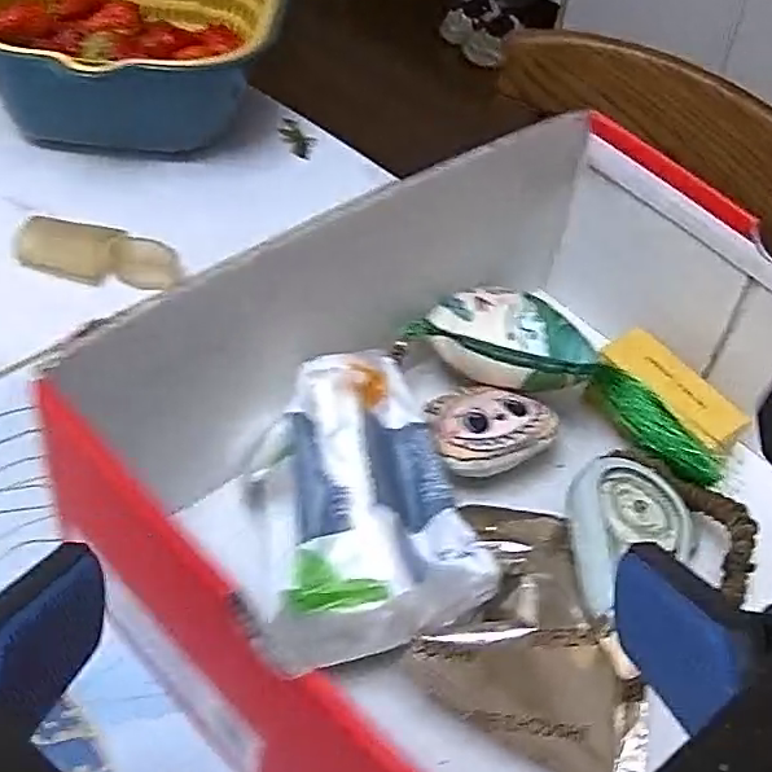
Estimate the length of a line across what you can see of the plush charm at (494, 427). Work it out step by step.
Actual size ~ 3.6 cm
Edges: (483, 387), (507, 471)
Size in pixels = sqrt((507 - 483)**2 + (471 - 387)**2) = 87 px
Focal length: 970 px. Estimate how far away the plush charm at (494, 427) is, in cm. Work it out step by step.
Depth = focal length * actual size / size in pixels = 970 * 3.6 / 87 = 40.1 cm
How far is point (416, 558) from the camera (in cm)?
31.2
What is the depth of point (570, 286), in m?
0.485
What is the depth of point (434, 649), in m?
0.306
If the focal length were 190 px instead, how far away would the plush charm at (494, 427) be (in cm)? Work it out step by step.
Depth = focal length * actual size / size in pixels = 190 * 3.6 / 87 = 7.9 cm
